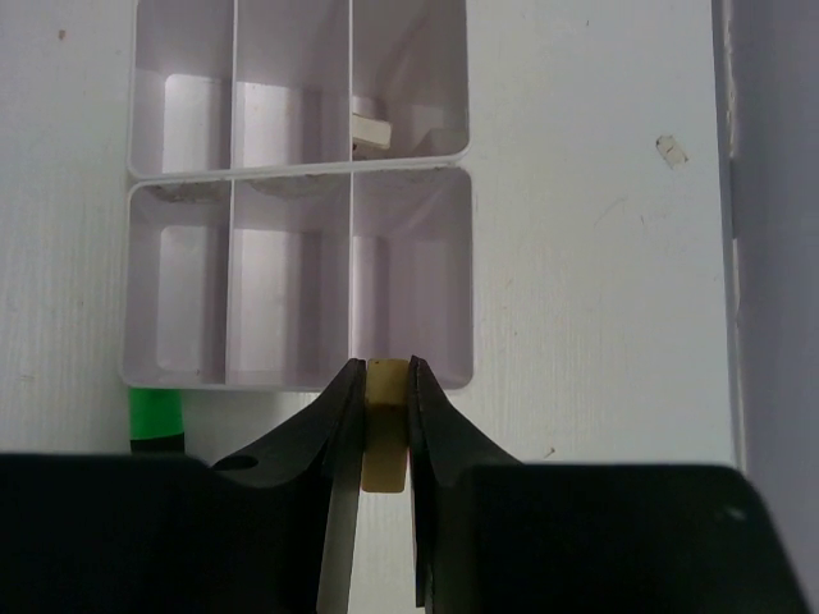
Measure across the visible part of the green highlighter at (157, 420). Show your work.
Physical size ≈ 2.6 cm
Edge pixels: (131, 420), (182, 420)
Size in the image = 182 - 131 = 51 px
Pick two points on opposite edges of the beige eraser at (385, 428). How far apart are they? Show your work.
Physical size ≈ 3.5 cm
Edge pixels: (383, 491), (389, 359)
Size in the image = √((389 - 383)² + (491 - 359)²) = 132 px
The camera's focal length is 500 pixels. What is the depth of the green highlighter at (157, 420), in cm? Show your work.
Distance = focal length · physical size / size in the image = 500 · 2.6 / 51 = 25.5 cm
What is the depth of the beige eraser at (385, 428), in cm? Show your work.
Distance = focal length · physical size / size in the image = 500 · 3.5 / 132 = 13.3 cm
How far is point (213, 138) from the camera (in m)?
0.307
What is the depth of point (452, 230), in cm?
22.2
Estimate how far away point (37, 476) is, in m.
0.033
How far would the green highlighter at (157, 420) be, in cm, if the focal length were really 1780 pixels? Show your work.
Distance = focal length · physical size / size in the image = 1780 · 2.6 / 51 = 90.7 cm
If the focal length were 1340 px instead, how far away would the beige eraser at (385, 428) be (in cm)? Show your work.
Distance = focal length · physical size / size in the image = 1340 · 3.5 / 132 = 35.5 cm
